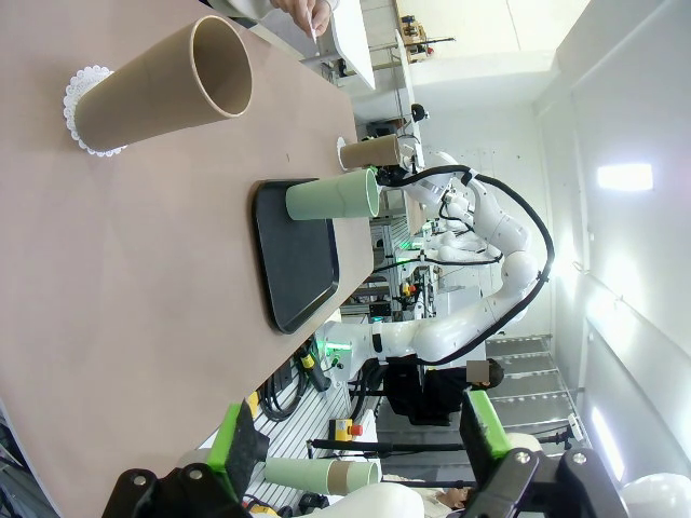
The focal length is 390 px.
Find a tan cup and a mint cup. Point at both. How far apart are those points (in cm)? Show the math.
Tan cup: at (190, 81), depth: about 23.6 cm
Mint cup: at (349, 194), depth: about 65.3 cm
Difference across the image: about 11.6 cm
Depth difference = 65.3 - 23.6 = 41.7 cm
Straight-line distance = sqrt(difference across the image^2 + depth difference^2) = sqrt(11.6^2 + 41.7^2) = 43.3 cm
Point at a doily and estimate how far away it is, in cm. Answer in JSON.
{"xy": [87, 78], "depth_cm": 29.4}
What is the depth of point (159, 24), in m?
0.388
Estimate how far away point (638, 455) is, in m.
2.272
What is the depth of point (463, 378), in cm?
293.3
